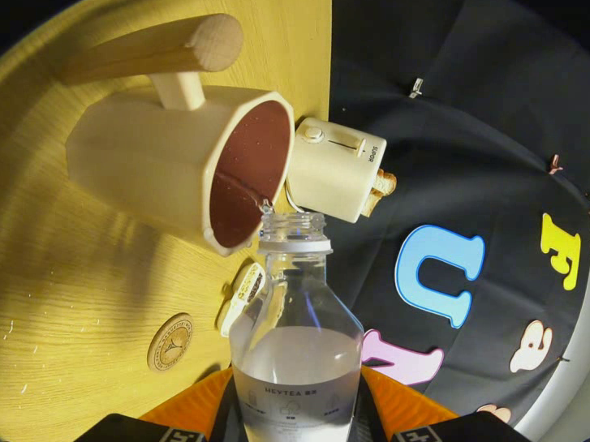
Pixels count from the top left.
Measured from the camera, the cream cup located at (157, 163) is 75 mm away.
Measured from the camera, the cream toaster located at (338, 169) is 424 mm away.
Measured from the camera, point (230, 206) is 129 mm away.
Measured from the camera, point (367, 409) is 81 mm away.
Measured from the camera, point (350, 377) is 91 mm away.
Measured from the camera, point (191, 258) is 281 mm away.
